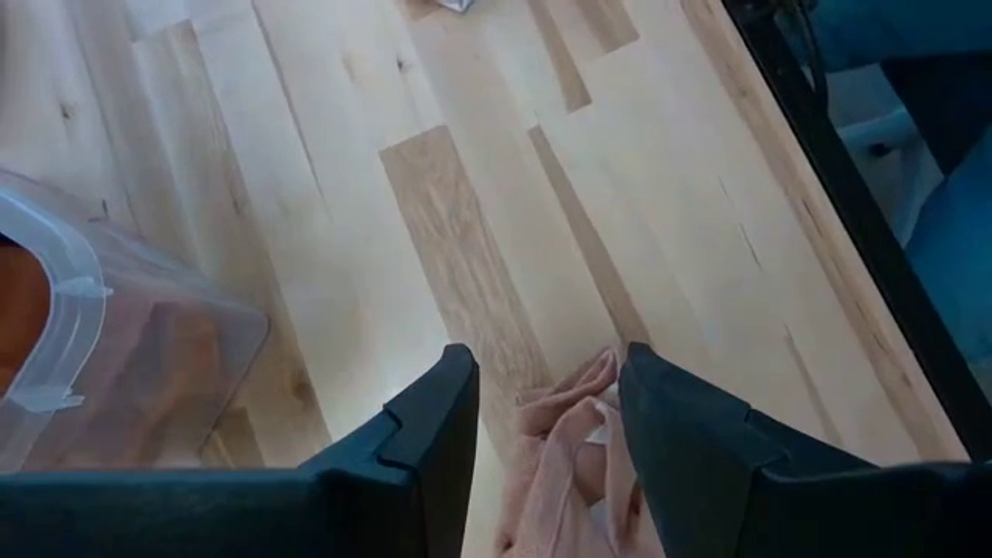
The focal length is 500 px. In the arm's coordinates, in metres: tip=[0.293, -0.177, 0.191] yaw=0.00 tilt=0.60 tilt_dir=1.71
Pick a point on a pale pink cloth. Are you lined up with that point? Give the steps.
Pale pink cloth: at (574, 409)
Going straight down, the gripper lands at: (550, 393)
Gap right in the picture ≈ 0.011 m
Gap up in the picture ≈ -0.008 m
Picture right, in the arm's axes = (cos(yaw), sin(yaw)) = (cos(0.00), sin(0.00)) = (1.000, 0.000)
Picture up, in the arm's axes = (-sin(yaw), cos(yaw)) = (0.000, 1.000)
Move = gap right * picture right + gap up * picture up = 0.011 * (1.000, 0.000) + (-0.008) * (0.000, 1.000) = (0.011, -0.008) m
Goal = tip + move = (0.293, -0.177) + (0.011, -0.008) = (0.304, -0.185) m
Length of the move = sqrt(0.011^2 + (-0.008)^2) = 0.014 m
Lined up (within 0.02 m)? 0.014 < 0.02, so yes
